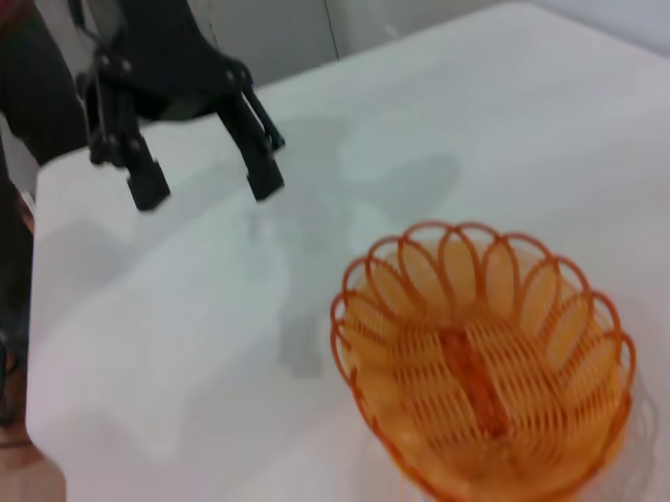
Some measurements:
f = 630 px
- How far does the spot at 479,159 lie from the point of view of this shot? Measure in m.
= 0.541
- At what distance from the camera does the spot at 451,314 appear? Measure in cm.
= 37.4
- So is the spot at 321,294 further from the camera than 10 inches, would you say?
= yes
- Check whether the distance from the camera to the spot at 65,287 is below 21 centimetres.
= no
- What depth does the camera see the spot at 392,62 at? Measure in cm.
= 72.7
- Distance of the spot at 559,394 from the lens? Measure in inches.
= 12.7
